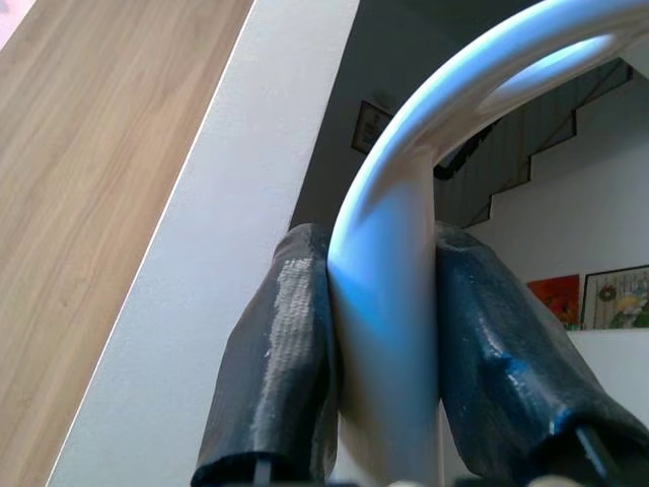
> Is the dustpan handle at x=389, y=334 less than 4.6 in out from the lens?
Yes.
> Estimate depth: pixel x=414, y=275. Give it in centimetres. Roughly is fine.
7 cm.
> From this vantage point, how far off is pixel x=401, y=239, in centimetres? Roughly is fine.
7 cm.
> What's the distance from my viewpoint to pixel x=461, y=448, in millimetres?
62 mm.
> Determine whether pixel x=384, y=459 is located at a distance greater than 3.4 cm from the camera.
Yes.
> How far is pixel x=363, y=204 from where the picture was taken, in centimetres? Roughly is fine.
7 cm.
